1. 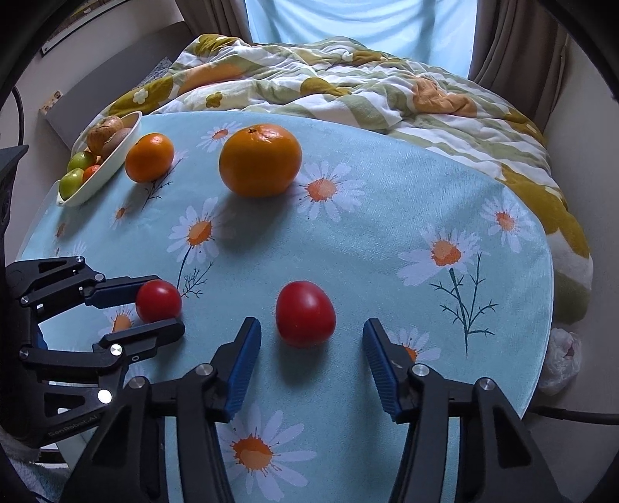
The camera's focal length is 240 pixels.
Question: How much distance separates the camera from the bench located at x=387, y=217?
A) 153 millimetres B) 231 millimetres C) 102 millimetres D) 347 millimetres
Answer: A

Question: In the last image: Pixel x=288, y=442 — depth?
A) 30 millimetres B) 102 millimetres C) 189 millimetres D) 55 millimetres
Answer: B

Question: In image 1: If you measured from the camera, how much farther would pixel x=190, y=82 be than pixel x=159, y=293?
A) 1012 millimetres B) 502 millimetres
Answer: B

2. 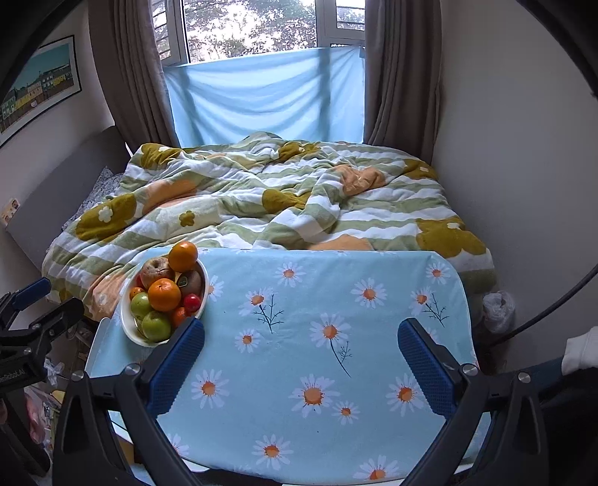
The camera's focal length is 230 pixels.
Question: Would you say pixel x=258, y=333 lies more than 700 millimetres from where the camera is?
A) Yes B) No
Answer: B

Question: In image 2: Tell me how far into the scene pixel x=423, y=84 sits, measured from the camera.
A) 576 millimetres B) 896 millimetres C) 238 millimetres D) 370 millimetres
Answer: B

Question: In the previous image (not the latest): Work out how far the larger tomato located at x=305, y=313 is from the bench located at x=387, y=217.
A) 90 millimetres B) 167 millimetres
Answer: A

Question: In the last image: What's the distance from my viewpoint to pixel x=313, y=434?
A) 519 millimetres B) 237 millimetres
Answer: B

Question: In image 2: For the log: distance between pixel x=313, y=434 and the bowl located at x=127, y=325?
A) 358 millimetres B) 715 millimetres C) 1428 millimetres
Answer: A

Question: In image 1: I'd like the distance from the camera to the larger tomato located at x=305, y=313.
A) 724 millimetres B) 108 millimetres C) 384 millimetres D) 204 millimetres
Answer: B

